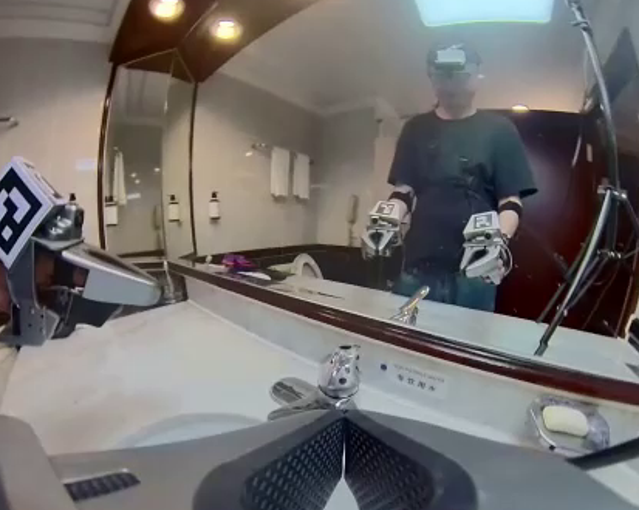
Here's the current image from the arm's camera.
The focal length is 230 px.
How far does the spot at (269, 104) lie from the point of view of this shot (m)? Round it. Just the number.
1.7
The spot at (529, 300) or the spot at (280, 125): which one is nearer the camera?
spot at (529, 300)
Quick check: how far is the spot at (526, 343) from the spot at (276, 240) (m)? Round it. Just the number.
1.7
